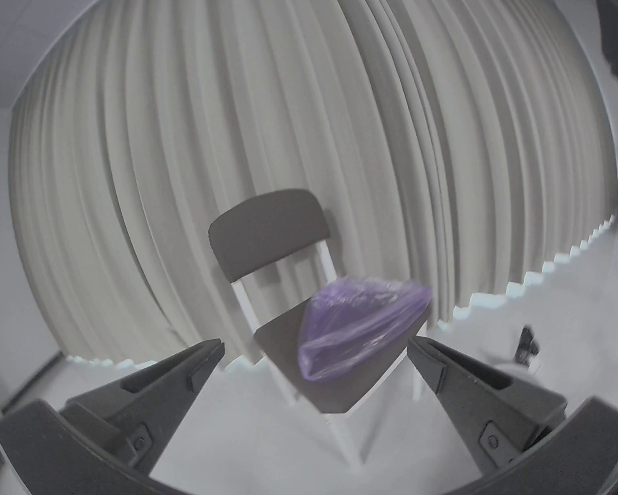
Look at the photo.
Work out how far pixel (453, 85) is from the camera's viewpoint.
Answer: approx. 0.615 m
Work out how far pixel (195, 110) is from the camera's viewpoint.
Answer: approx. 0.678 m
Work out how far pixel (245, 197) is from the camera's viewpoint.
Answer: approx. 0.765 m
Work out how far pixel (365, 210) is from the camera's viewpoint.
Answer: approx. 0.793 m
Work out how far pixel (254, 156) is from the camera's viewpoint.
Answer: approx. 0.728 m
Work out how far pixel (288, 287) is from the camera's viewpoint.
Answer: approx. 0.900 m
